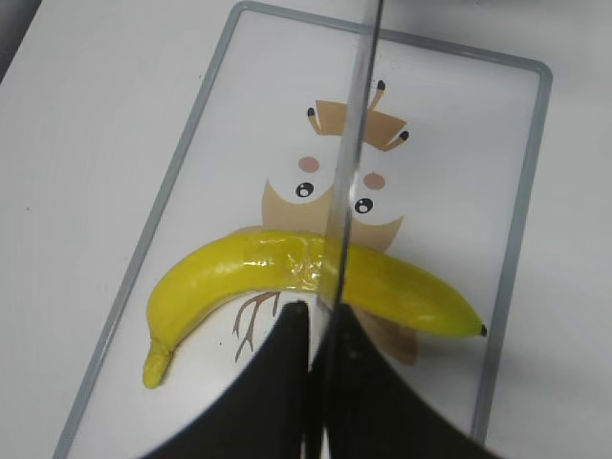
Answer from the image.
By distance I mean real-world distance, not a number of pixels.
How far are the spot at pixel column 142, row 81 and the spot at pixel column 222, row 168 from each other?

3.4 inches or so.

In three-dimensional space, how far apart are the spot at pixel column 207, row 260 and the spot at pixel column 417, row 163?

They're about 5.5 inches apart.

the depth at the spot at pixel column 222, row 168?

Close to 11.7 inches.

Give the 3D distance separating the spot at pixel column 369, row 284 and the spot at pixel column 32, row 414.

About 8.5 inches apart.

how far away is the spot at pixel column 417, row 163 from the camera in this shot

The camera is 11.4 inches from the spot at pixel column 417, row 163.

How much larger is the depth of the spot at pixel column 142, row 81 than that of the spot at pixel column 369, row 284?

The spot at pixel column 142, row 81 is 2.9 inches farther back.

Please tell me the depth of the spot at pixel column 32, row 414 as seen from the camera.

11.0 inches, roughly.

